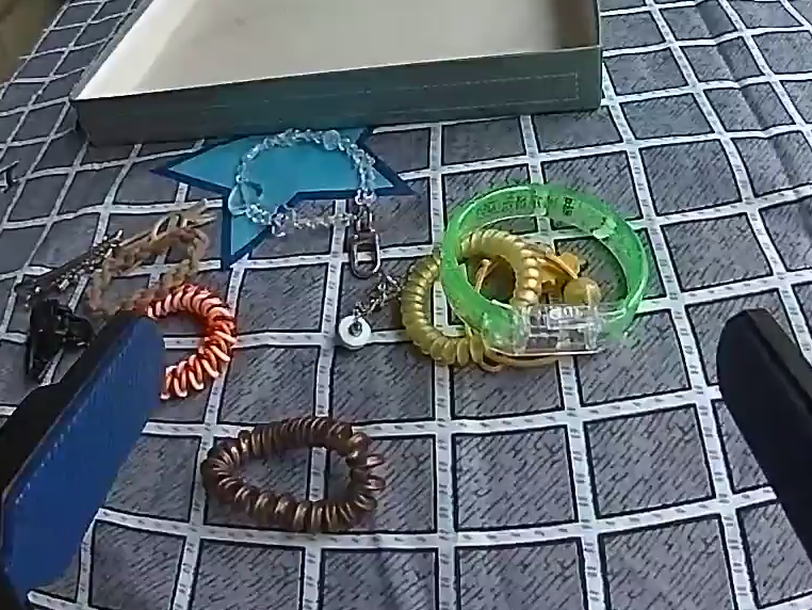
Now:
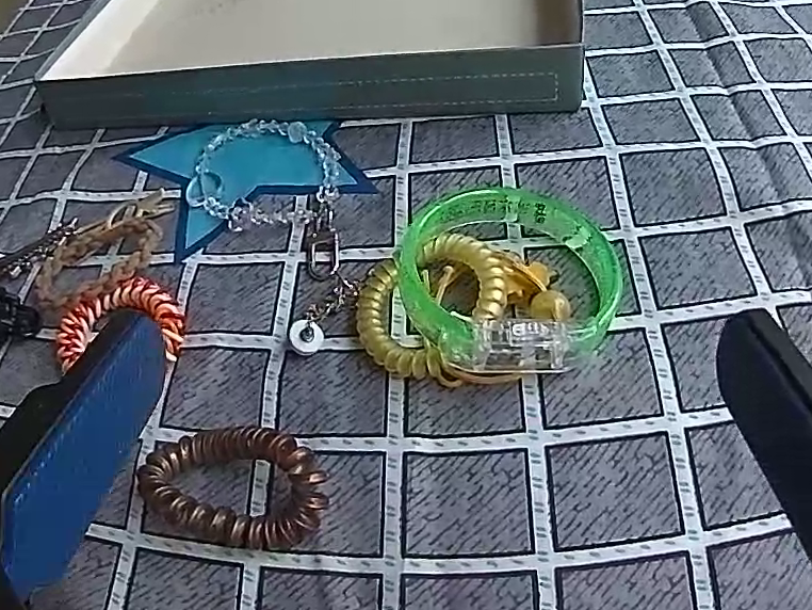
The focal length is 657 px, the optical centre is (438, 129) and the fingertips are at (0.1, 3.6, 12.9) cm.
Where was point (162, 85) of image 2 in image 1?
[196, 100]
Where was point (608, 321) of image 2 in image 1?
[636, 304]
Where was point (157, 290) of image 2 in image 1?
[207, 295]
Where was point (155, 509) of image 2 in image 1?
[220, 500]
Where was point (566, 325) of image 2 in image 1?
[598, 309]
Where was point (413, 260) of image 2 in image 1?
[454, 255]
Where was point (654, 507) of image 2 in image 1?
[687, 473]
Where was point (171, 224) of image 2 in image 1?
[215, 232]
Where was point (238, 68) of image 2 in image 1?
[269, 81]
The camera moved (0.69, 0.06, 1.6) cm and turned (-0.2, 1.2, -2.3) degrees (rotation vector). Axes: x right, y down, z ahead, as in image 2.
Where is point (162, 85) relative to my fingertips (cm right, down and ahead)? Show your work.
Same point in image 1: (196, 100)
Lens distortion: too large to triangulate
Estimated depth ≈ 30.1 cm
Right of the camera ≈ -13.5 cm
Down from the camera ≈ -2.1 cm
Offset = (right, down, depth) - fingertips = (-13.5, -2.1, 30.1) - (0.1, 3.6, 12.9) = (-13.6, -5.7, 17.2) cm
Between the fingers? no
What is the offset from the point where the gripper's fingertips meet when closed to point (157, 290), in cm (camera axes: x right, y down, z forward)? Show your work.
Same point in image 1: (207, 295)
Lens distortion: too large to triangulate
Estimated depth ≈ 22.8 cm
Right of the camera ≈ -10.7 cm
Down from the camera ≈ 6.1 cm
Offset = (right, down, depth) - fingertips = (-10.7, 6.1, 22.8) - (0.1, 3.6, 12.9) = (-10.8, 2.5, 9.9) cm
Between the fingers? no
